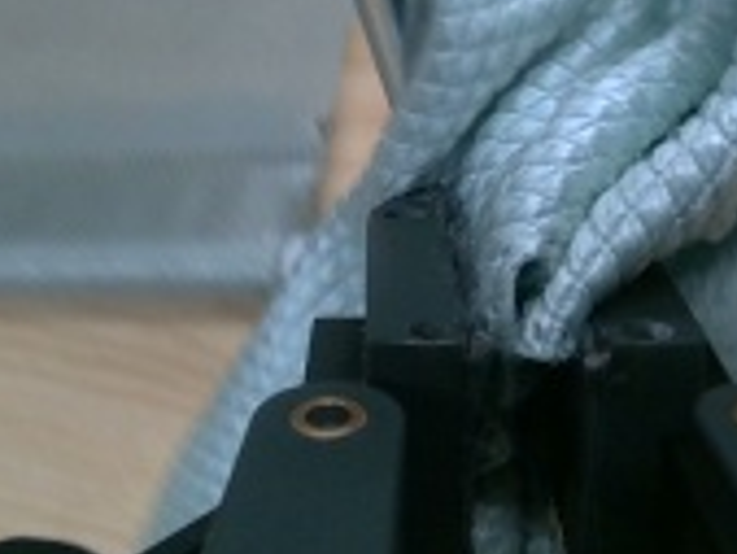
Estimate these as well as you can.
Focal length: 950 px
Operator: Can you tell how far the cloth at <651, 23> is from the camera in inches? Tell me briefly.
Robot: Depth: 3.9 inches.
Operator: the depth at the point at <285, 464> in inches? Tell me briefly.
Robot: Maybe 2.7 inches.
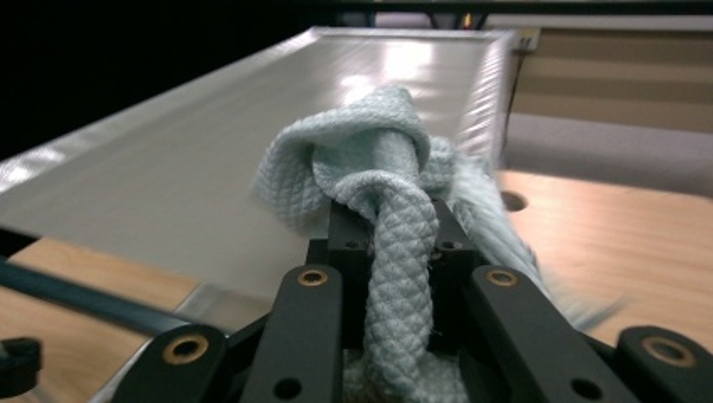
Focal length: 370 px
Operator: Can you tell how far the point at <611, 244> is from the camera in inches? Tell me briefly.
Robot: Depth: 16.0 inches.
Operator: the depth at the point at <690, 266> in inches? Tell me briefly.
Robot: Maybe 14.8 inches.
